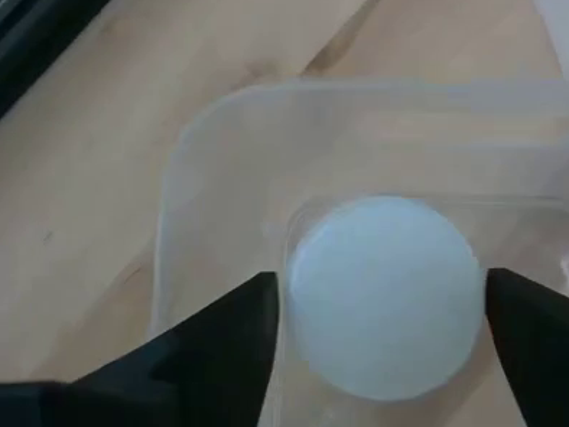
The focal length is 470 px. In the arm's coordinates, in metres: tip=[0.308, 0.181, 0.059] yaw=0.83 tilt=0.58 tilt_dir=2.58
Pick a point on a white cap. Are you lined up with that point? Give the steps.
White cap: at (384, 296)
Spot straight below the gripper: (379, 291)
Error right in the image ≈ 0.001 m
Error up in the image ≈ -0.001 m
Image right, in the arm's axes = (cos(yaw), sin(yaw)) = (cos(0.83), sin(0.83)) = (0.675, 0.738)
Image up, in the arm's axes = (-sin(yaw), cos(yaw)) = (-0.738, 0.675)
Move = error right · image right + error up · image up = 0.001 · (0.675, 0.738) + (-0.001) · (-0.738, 0.675) = (0.001, 0.000) m
New position = tip + move = (0.308, 0.181) + (0.001, 0.000) = (0.309, 0.181) m
Distance to move = √(0.001² + 0.000²) = 0.001 m
Lined up (within 0.02 m)? 0.001 < 0.02, so yes
